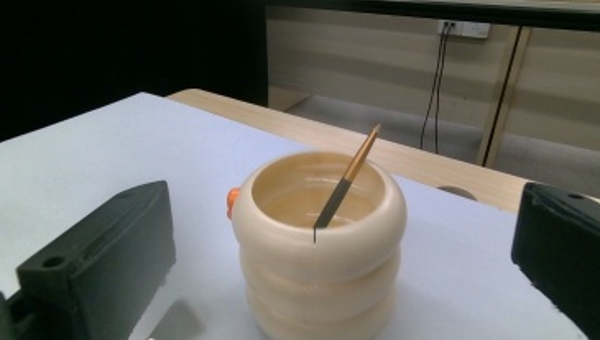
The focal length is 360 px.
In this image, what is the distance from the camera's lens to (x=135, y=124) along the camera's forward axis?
526mm

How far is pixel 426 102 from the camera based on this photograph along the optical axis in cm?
144.3

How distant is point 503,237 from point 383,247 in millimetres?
176

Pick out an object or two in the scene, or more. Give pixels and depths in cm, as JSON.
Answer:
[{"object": "thin brush", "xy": [344, 181], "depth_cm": 22.1}]

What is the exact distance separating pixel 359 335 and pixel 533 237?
0.533 feet

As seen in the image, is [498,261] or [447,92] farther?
[447,92]

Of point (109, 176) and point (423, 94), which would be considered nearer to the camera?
point (109, 176)

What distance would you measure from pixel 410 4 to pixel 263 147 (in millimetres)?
751

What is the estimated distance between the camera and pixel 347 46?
152.3cm

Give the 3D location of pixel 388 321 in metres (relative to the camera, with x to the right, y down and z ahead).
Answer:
(0.061, 0.103, 0.240)

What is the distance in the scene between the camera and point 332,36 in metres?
1.537

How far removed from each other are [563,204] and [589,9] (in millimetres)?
1000

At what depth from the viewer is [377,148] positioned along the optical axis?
1.563 feet

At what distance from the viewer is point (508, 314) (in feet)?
0.781

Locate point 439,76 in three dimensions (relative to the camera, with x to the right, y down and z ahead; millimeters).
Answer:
(542, -363, 1362)

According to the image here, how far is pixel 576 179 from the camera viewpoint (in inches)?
55.51

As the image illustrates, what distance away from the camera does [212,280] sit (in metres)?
0.278

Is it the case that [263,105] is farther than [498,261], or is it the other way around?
[263,105]
